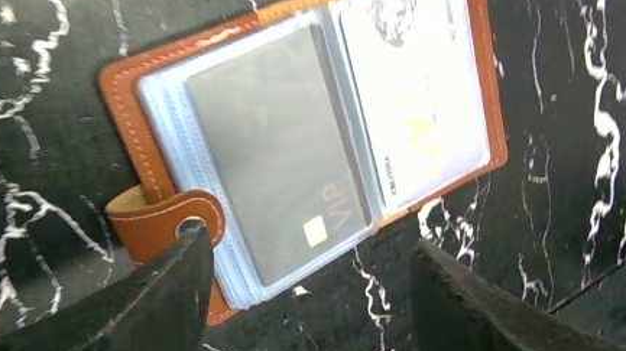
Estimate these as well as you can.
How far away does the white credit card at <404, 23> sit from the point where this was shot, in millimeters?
Depth: 217 mm.
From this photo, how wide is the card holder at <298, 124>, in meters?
About 0.098 m.
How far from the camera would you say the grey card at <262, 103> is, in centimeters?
19.4 cm.
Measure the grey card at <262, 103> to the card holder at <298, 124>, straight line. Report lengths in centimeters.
Roughly 1.7 cm.
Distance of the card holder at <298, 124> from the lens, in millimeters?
Approximately 204 mm.
